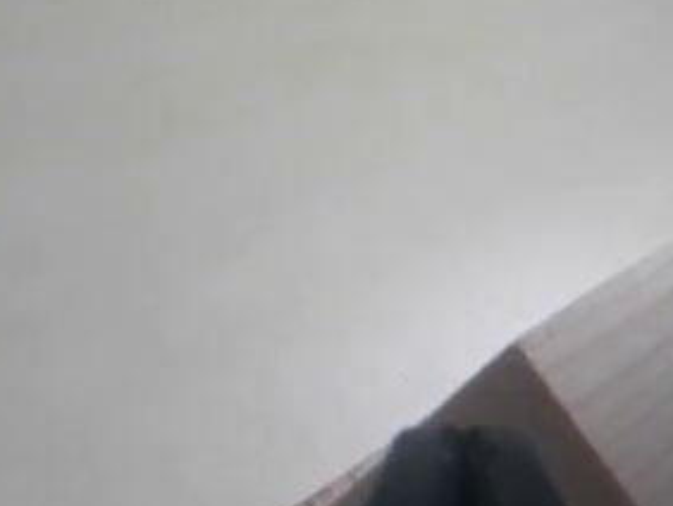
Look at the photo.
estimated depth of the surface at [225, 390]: 36.4 centimeters
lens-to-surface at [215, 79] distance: 44.4 centimeters
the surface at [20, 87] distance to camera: 38.9 centimeters
